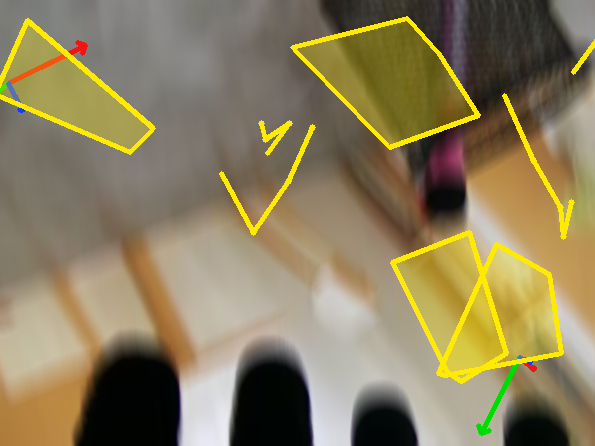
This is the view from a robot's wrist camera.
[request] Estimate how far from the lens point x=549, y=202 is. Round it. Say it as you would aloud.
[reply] sixty-one centimetres
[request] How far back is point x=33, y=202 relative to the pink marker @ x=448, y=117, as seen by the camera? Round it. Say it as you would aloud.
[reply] twelve centimetres
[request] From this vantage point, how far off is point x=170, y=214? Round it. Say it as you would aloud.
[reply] forty-eight centimetres
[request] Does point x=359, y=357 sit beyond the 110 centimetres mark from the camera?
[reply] no
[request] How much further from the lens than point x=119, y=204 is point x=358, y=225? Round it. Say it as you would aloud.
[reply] thirteen centimetres
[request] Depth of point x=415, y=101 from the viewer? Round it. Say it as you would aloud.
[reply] twenty-four centimetres
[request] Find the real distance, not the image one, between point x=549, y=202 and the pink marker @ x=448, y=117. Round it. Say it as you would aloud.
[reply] forty-three centimetres
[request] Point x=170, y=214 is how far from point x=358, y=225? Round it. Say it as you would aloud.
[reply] sixteen centimetres
